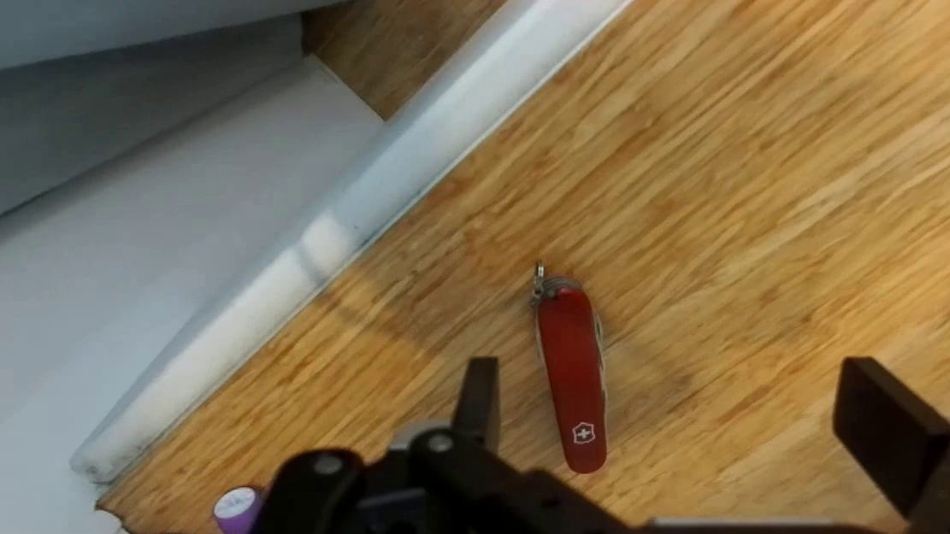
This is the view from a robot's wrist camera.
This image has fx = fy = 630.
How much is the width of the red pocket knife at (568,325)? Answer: Roughly 0.021 m.
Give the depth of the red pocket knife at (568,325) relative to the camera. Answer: Roughly 0.229 m.
